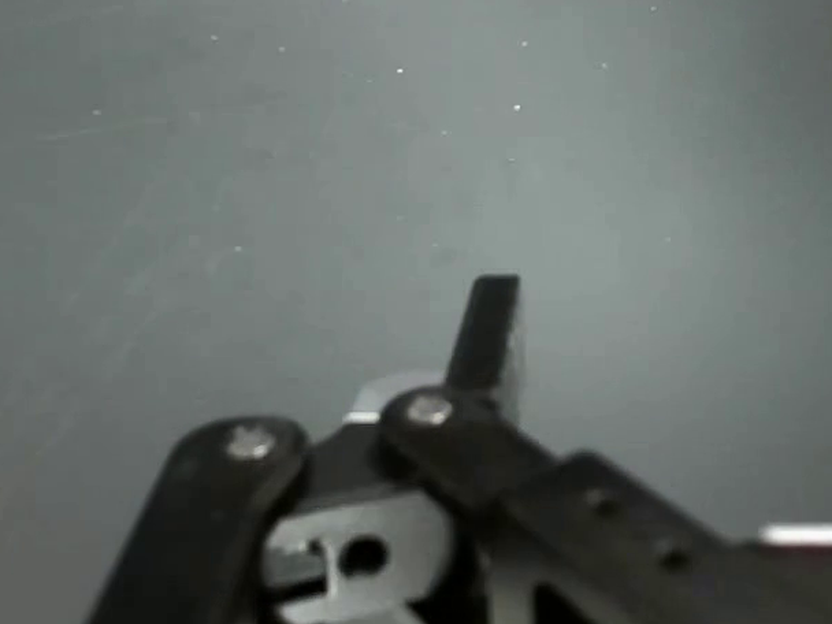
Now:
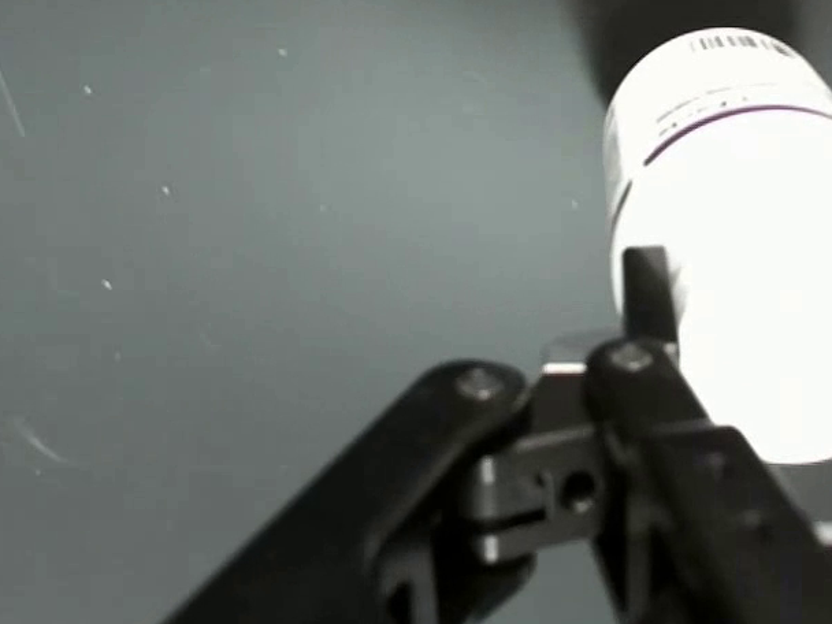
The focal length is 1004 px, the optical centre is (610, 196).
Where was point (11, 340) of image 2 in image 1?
[536, 96]
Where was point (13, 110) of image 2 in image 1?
out of view
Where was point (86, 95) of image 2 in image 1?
out of view
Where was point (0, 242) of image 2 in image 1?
[549, 33]
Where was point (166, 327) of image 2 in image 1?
[623, 97]
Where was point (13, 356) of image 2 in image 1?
[534, 107]
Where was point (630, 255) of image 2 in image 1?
moved
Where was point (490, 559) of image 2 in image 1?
on the gripper
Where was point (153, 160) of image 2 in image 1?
out of view
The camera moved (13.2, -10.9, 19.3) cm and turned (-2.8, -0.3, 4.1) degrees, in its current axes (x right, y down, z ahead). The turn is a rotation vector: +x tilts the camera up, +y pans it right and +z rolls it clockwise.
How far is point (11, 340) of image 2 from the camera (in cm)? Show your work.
Same point in image 1: (536, 96)
Lens distortion: small
Without the rotation = (536, 96) rotated by (2.8, 0.3, -4.1) degrees = (532, 52)
Shift in x = 532 - 11 = 521 px
Pixels from centre = 532 - 610 = -78 px
Depth = (focal length × move right - pixels from centre × move ahead) / shift = (1004 × 13.2 - (-78) × 19.3) / 521 = (13252.8 - (-1505.4)) / 521 = 14758.2 / 521 = 28.3 cm
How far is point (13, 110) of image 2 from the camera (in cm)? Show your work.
Same point in image 1: out of view, so can't triangulate
Estimated depth ≈ 25.5 cm
